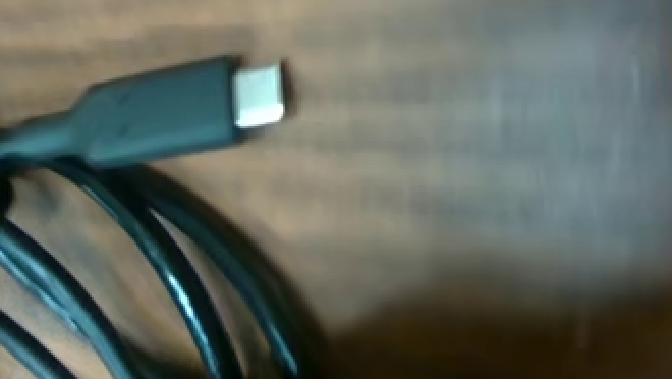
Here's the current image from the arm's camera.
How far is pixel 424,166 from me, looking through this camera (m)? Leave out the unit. 0.082
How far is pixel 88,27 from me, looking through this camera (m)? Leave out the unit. 0.101
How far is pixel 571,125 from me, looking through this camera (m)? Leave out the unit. 0.074
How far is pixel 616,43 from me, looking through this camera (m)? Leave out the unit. 0.070
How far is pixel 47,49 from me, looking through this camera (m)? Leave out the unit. 0.106
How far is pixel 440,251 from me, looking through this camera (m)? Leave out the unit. 0.083
